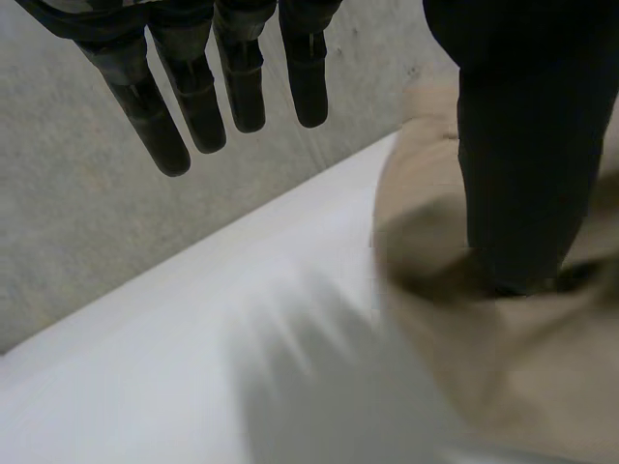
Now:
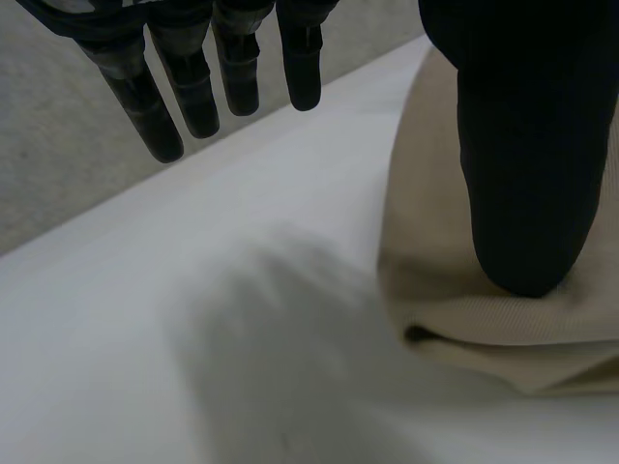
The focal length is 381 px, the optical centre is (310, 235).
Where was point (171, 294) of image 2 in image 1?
[314, 313]
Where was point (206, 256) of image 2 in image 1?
[344, 277]
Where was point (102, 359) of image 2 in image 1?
[254, 371]
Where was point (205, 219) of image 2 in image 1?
[339, 239]
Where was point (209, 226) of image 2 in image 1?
[344, 247]
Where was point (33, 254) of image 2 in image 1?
[183, 265]
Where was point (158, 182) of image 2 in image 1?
[287, 200]
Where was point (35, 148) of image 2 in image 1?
[187, 170]
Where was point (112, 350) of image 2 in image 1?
[263, 363]
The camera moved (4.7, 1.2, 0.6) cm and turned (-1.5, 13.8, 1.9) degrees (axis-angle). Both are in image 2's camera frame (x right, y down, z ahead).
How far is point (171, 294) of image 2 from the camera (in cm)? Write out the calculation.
Match in image 1: (314, 313)
Lens distortion: small
Without the rotation = (314, 313) rotated by (1.5, -13.8, -1.9) degrees = (223, 306)
Disparity in x = 223 - 171 = 52 px
Pixels from centre = 223 - 310 = -87 px
Depth = (focal length * move right - pixels from centre * move ahead) / disparity = (381 * 4.7 - (-87) * 0.6) / 52 = (1790.7 - (-52.2)) / 52 = 1842.9 / 52 = 35.4 cm
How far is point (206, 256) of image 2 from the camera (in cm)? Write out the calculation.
Match in image 1: (344, 277)
Lens distortion: small
Without the rotation = (344, 277) rotated by (1.5, -13.8, -1.9) degrees = (253, 268)
Disparity in x = 253 - 206 = 47 px
Pixels from centre = 253 - 310 = -57 px
Depth = (focal length * move right - pixels from centre * move ahead) / disparity = (381 * 4.7 - (-57) * 0.6) / 47 = (1790.7 - (-34.2)) / 47 = 1824.9 / 47 = 38.8 cm
